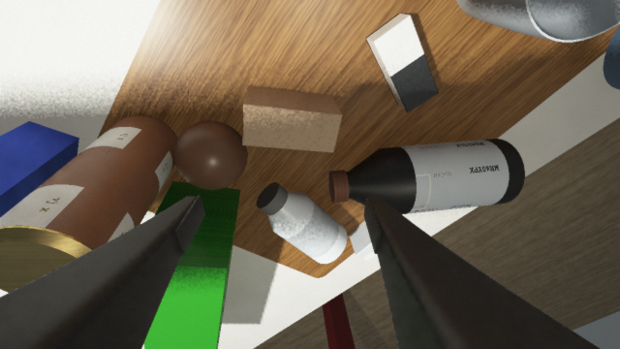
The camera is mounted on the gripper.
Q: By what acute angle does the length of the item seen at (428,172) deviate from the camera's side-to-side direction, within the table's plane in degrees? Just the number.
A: 2
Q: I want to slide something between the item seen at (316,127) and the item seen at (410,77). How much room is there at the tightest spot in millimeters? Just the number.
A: 46
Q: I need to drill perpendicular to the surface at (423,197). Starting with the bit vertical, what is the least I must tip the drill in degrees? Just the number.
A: 7
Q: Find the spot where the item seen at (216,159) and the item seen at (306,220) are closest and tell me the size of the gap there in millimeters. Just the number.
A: 35
